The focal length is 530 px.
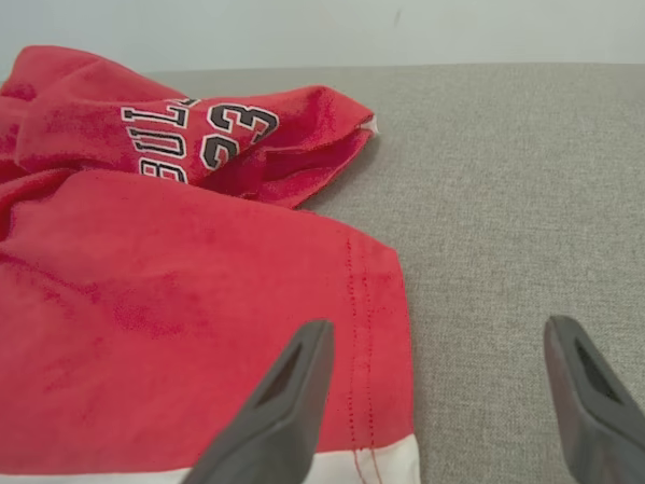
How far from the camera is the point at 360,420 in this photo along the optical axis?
148 millimetres

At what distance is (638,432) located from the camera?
0.069 m

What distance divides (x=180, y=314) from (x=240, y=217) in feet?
0.141

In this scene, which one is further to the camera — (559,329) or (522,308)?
(522,308)

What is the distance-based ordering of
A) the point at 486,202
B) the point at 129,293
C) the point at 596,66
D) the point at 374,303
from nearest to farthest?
1. the point at 374,303
2. the point at 129,293
3. the point at 486,202
4. the point at 596,66

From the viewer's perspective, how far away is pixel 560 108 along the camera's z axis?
0.315 m

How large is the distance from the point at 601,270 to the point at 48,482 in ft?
0.660

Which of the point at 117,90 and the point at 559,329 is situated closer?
the point at 559,329

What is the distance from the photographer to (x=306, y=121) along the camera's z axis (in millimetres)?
275

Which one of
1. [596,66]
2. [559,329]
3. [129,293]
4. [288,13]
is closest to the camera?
[559,329]

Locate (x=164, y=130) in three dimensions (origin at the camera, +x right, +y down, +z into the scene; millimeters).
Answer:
(-62, -44, 246)

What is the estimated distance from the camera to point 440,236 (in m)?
0.230

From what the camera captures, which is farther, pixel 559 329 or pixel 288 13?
pixel 288 13

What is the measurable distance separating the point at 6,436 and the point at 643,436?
18.4cm

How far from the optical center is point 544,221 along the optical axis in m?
0.223

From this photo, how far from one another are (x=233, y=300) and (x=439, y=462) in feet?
0.289

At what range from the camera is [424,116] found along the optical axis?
0.331 m

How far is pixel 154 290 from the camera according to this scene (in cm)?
20.1

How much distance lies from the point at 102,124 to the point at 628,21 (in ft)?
1.637

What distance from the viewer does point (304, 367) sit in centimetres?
9.7

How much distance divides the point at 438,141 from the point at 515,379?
16.8 centimetres

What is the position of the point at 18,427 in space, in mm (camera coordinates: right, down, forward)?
(-92, 58, 181)

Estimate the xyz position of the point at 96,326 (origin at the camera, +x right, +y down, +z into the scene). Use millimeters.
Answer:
(-77, 30, 203)
